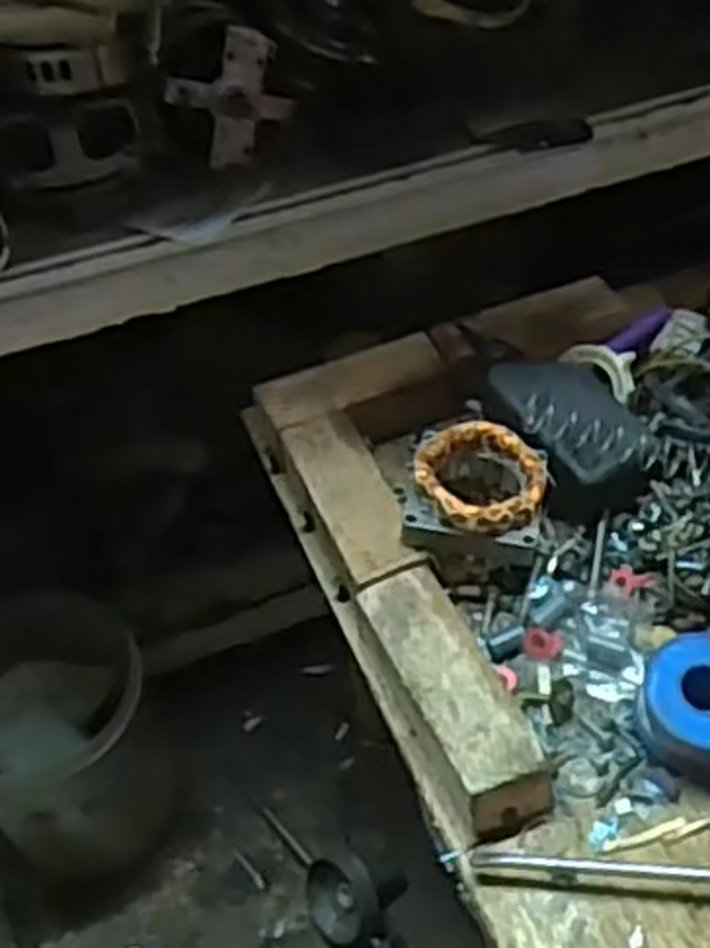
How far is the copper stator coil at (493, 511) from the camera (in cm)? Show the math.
Edge pixels: (413, 477), (548, 477)
Physical size ~ 6.8 cm
Size in pixels = 548 - 413 = 135 px
Focal length ~ 1120 px
Distance = focal length * physical size / size in pixels = 1120 * 6.8 / 135 = 56.4 cm
